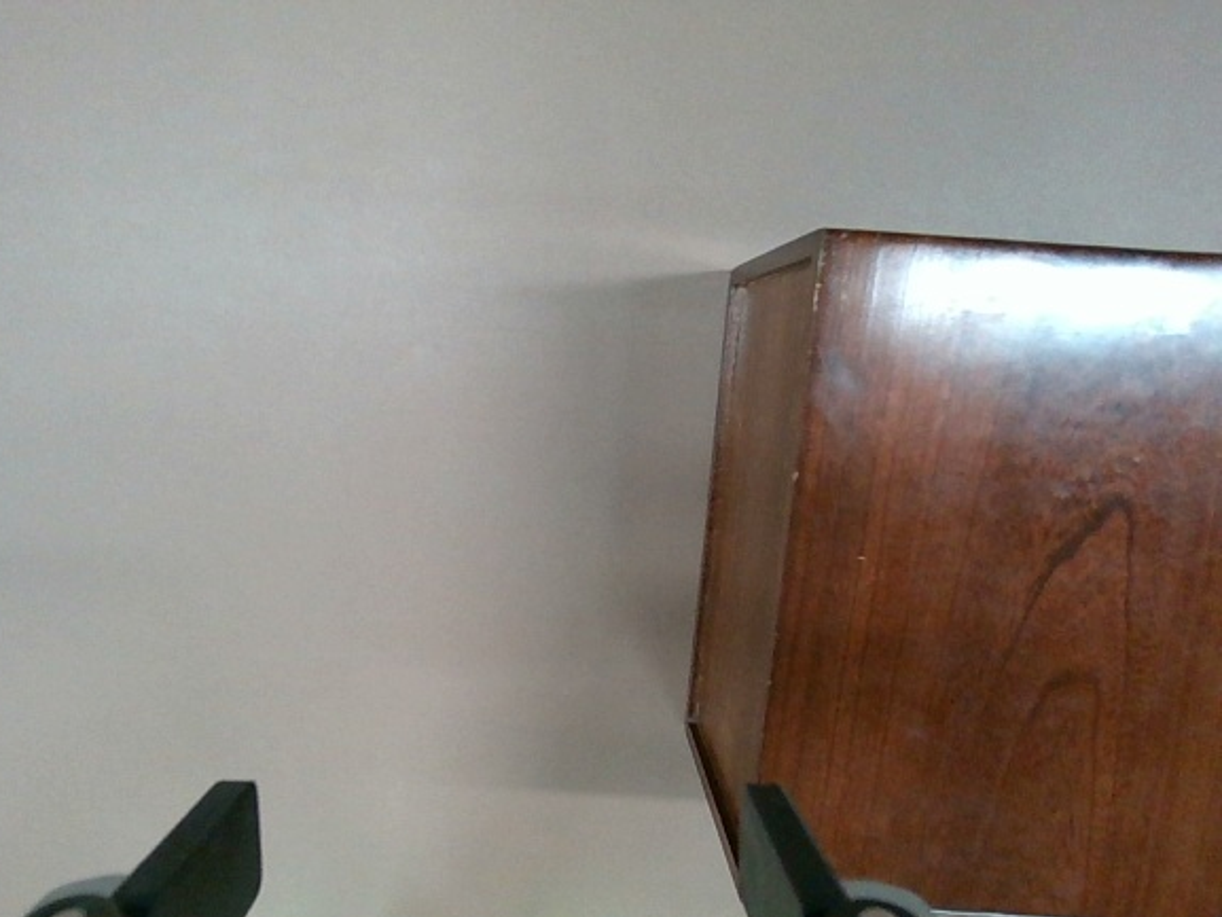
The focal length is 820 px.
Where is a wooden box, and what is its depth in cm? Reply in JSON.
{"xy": [960, 634], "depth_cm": 40.4}
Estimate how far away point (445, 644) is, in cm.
63.3
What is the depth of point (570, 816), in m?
0.66
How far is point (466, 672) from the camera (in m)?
0.64
